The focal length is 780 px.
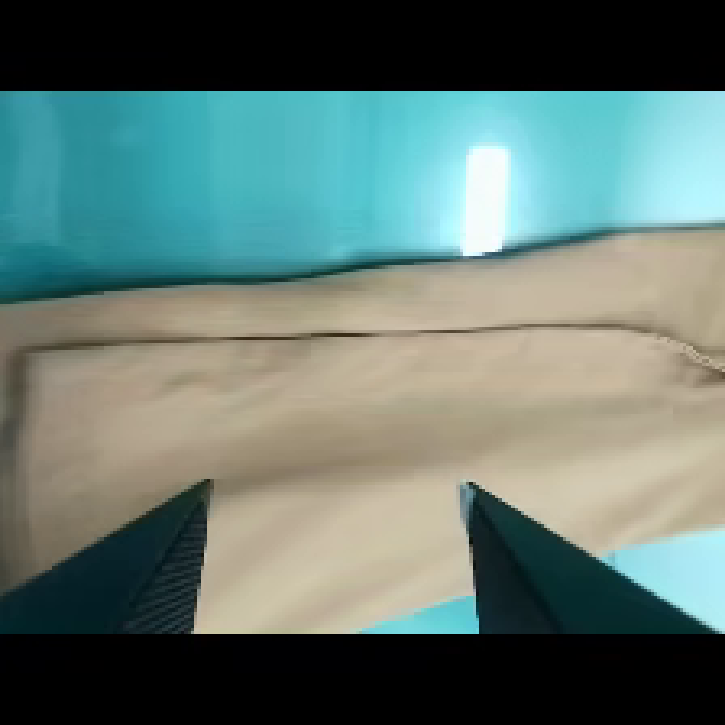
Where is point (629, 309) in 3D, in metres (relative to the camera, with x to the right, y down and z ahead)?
(0.137, -0.031, 0.367)

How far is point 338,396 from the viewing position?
0.33 metres

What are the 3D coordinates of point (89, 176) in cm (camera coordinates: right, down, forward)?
(-8.2, -6.6, 25.6)

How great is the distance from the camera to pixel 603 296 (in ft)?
1.18

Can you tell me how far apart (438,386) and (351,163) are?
4.04 inches

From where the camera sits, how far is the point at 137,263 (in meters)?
0.27

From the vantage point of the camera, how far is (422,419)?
1.118ft

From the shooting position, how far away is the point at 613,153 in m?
0.34

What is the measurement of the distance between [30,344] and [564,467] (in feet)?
0.80

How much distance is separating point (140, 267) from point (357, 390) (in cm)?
10.6

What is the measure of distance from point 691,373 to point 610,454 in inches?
2.57

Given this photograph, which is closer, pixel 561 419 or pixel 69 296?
pixel 69 296

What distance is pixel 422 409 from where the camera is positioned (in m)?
0.34

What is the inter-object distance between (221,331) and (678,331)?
0.761 feet

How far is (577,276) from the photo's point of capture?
351mm

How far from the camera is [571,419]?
369 millimetres

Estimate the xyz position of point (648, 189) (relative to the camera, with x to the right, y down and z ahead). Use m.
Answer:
(0.143, -0.086, 0.357)

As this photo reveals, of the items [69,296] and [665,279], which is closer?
[69,296]

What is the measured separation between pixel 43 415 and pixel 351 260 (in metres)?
0.13

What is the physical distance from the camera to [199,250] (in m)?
0.28
